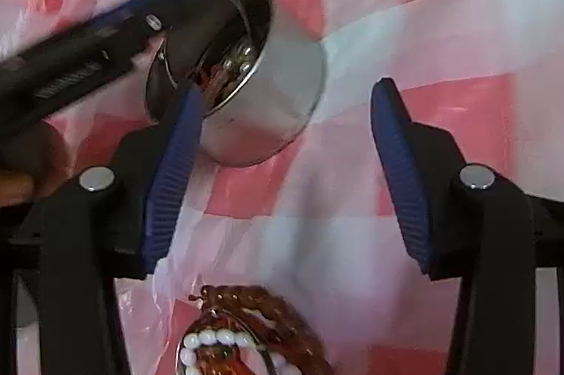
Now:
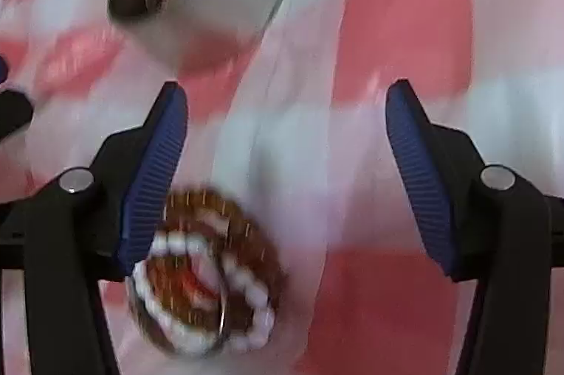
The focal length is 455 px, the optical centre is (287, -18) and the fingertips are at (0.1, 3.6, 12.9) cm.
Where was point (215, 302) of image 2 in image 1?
out of view
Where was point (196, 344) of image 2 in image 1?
out of view
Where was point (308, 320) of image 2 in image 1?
out of view
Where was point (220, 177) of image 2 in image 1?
[267, 277]
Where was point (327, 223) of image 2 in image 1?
[370, 320]
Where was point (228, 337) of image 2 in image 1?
out of view
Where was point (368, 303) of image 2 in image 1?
out of view
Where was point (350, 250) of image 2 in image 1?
[392, 346]
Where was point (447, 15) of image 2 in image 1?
[492, 121]
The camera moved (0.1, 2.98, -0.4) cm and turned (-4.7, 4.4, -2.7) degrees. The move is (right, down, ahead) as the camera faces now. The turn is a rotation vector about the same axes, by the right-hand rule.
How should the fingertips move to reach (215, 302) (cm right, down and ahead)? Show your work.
In image 1: out of view, so can't triangulate
Depth ≈ 14.6 cm
Right of the camera ≈ -2.8 cm
Down from the camera ≈ 12.7 cm
Offset = (right, down, depth) − fingertips = (-2.8, 12.7, 14.6) − (0.1, 3.6, 12.9) = (-2.9, 9.1, 1.7) cm
Between the fingers? no
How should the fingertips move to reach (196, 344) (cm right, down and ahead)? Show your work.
In image 1: out of view, so can't triangulate
Depth ≈ 13.7 cm
Right of the camera ≈ -3.6 cm
Down from the camera ≈ 14.6 cm
Offset = (right, down, depth) − fingertips = (-3.6, 14.6, 13.7) − (0.1, 3.6, 12.9) = (-3.7, 11.0, 0.8) cm
Between the fingers? no
